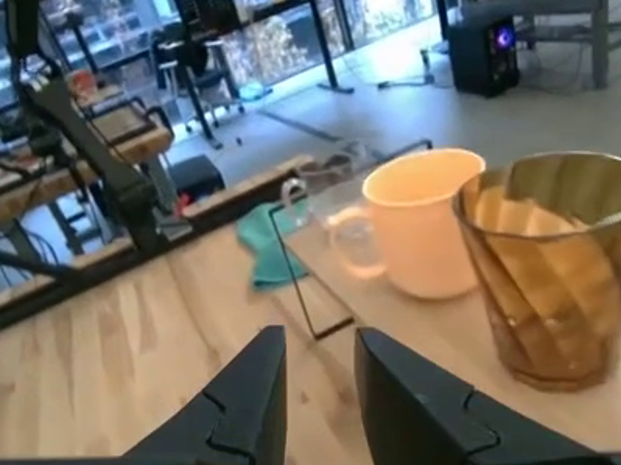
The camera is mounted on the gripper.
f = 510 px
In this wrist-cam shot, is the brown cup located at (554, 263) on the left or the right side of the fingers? Right.
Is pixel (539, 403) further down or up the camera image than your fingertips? Down.
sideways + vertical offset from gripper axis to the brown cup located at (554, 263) 117 mm to the right, 28 mm down.
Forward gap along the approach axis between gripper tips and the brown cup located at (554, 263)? 127 mm.
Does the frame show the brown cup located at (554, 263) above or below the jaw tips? Above.
